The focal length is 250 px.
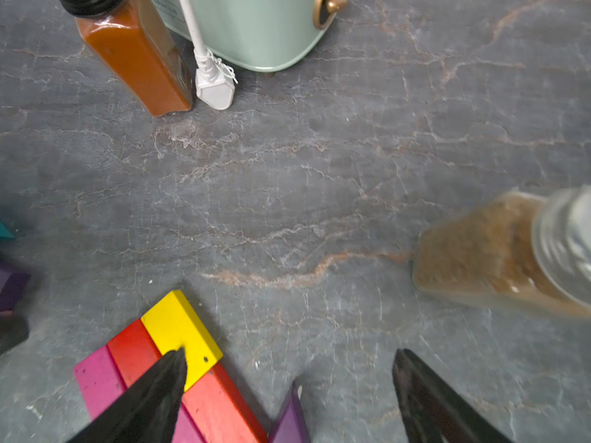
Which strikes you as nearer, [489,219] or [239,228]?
[489,219]

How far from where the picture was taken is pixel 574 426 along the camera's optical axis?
0.573ft

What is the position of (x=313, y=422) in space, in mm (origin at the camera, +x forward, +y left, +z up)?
(180, -13, -135)

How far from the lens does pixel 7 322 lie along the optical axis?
15.6 centimetres

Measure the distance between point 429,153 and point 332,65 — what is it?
0.393ft

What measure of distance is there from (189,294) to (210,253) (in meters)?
0.034

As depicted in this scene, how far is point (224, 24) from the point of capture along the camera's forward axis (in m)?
0.186

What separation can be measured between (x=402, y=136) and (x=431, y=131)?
26 mm

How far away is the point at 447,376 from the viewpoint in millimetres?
183

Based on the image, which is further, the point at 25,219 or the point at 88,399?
the point at 25,219

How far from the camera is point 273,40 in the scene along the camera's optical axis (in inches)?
7.71

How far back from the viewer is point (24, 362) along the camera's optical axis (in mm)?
195

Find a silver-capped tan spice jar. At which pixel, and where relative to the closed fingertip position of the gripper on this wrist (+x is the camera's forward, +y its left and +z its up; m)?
(487,261), offset (0.024, -0.092, 0.033)

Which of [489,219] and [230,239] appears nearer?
[489,219]

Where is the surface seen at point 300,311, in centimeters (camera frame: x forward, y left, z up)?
(19.6, -0.4, -6.6)

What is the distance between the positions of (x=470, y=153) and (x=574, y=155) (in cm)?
8.3

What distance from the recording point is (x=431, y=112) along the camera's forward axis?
0.740 ft

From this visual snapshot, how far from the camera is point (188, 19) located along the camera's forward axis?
0.156 metres
